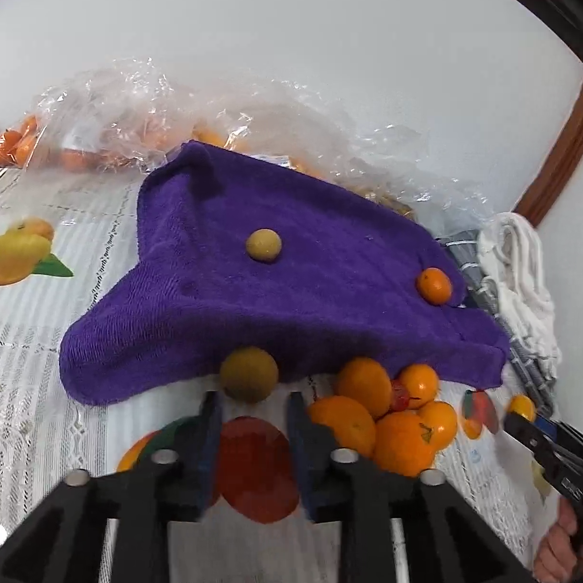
Input: Let's figure out how wide the yellow-green round fruit is. Use meters.
Output: 0.026 meters
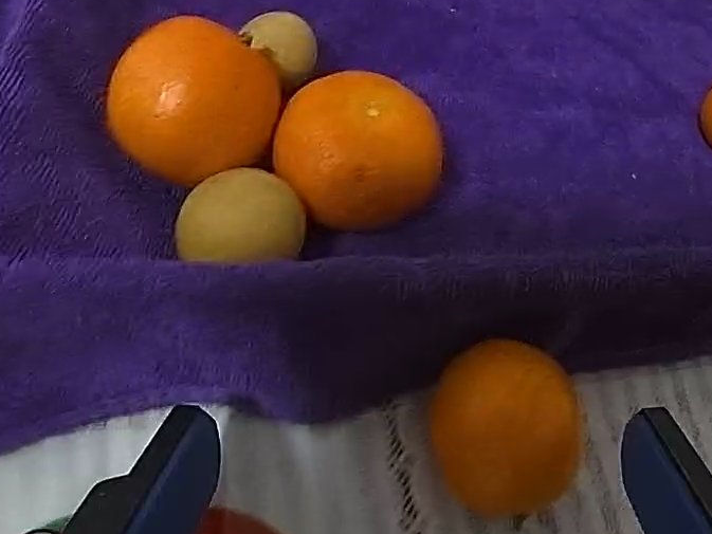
Input: Let's figure out how wide the loose orange is. Use meters.
Output: 0.030 meters
